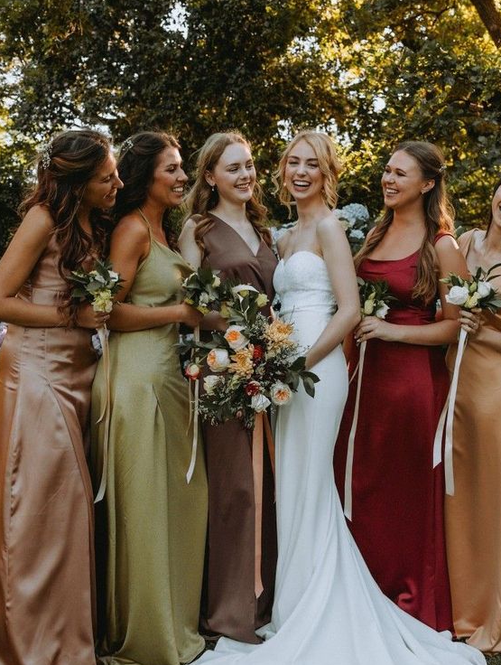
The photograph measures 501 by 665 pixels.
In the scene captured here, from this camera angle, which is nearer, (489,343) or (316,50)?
(489,343)

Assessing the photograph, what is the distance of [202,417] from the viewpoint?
4240mm

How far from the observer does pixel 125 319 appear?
13.1ft

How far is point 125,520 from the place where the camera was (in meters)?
3.99

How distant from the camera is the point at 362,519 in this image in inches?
173

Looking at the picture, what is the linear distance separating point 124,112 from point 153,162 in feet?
23.8

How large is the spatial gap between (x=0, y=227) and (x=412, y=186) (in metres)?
10.4

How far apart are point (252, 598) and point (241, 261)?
1783 mm

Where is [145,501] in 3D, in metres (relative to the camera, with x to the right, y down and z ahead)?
(-0.52, 0.85, 3.99)

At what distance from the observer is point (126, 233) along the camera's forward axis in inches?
159

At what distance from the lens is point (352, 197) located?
1197 cm

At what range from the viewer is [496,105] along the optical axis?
30.3ft

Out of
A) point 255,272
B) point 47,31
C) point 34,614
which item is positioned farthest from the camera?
point 47,31

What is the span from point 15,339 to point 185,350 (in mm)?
810

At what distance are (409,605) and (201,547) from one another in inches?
45.6

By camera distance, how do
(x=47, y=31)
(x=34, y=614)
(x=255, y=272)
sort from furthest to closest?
(x=47, y=31)
(x=255, y=272)
(x=34, y=614)

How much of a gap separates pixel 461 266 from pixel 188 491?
1893 millimetres

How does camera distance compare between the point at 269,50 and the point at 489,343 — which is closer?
the point at 489,343

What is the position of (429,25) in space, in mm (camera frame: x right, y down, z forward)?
(2855, -4893, 12698)

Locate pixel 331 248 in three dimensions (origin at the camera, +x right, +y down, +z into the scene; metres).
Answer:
(0.42, -0.43, 4.10)

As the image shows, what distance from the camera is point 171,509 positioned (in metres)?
4.07

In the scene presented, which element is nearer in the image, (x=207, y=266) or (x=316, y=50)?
(x=207, y=266)

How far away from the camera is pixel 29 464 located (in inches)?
147
